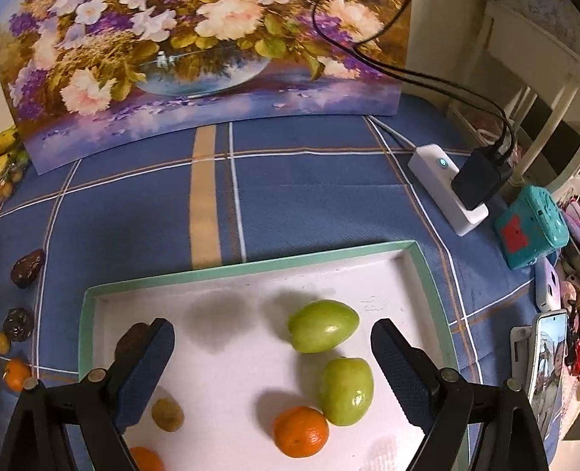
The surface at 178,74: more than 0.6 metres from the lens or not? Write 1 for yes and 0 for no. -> 0
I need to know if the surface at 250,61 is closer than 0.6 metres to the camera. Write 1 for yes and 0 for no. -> 1
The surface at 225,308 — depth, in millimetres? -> ~200 millimetres
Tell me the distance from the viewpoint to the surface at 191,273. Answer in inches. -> ~7.4 inches
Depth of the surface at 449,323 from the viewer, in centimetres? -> ~20.5 centimetres
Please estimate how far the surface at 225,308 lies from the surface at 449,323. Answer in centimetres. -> ~20.8 centimetres
